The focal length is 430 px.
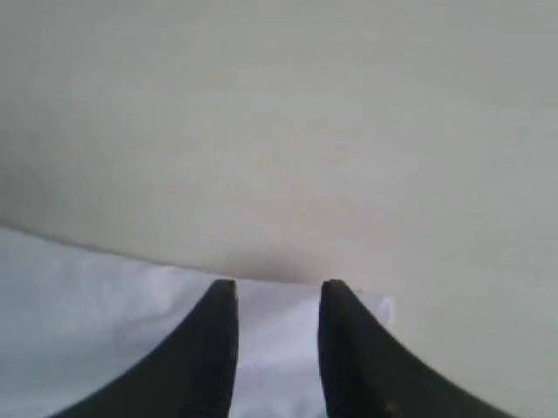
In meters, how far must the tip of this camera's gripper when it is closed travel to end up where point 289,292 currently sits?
0.127

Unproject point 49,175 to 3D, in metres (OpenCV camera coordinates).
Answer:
(-0.151, -0.011, 0.287)

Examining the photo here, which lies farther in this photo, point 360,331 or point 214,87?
point 214,87

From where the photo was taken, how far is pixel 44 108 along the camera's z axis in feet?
0.961

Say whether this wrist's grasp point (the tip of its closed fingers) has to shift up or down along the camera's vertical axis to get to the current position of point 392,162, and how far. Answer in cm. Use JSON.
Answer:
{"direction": "up", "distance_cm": 4.9}

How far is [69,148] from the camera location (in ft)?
0.938

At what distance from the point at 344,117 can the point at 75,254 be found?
7.43 inches

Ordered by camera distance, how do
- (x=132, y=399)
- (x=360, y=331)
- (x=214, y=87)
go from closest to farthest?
(x=132, y=399) < (x=360, y=331) < (x=214, y=87)

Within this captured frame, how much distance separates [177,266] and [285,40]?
0.153m

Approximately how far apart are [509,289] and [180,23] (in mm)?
246

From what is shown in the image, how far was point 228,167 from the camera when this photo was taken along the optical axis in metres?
0.261

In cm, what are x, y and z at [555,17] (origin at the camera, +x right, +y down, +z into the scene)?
(14.8, -9.3, 23.0)

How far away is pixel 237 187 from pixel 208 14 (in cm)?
11.3

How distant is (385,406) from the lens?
0.208 ft

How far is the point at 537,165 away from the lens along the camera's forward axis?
0.732 ft

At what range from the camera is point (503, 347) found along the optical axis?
218 millimetres

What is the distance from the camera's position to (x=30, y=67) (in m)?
0.299

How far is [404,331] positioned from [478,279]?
1.85 inches

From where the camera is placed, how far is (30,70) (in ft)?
0.979

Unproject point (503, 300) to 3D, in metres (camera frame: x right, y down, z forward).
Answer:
(0.115, 0.055, 0.220)

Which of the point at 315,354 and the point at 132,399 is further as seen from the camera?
the point at 315,354

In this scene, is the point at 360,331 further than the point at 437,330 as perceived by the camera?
No

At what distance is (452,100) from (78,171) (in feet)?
0.767

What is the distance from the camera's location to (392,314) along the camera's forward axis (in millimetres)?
232

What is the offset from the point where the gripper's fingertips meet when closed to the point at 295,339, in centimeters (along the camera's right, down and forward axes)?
(1.0, 4.9, 11.8)

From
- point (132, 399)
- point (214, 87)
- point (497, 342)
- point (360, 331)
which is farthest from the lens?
point (214, 87)

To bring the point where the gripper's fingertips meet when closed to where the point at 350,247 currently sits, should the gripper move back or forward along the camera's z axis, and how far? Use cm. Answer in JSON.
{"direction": "forward", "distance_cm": 12.0}
